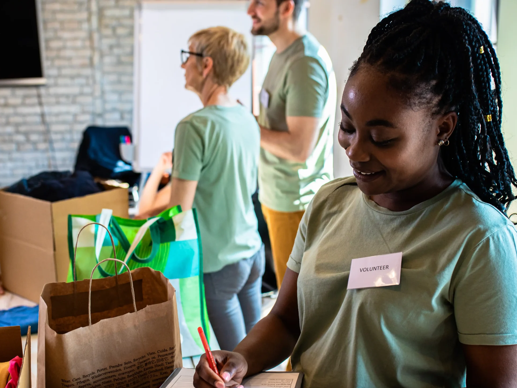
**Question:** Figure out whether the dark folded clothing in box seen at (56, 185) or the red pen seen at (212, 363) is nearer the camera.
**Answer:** The nearer one is the red pen.

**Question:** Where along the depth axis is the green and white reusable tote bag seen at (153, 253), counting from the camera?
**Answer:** About 5.9 feet from the camera.

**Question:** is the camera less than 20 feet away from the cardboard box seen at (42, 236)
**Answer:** Yes

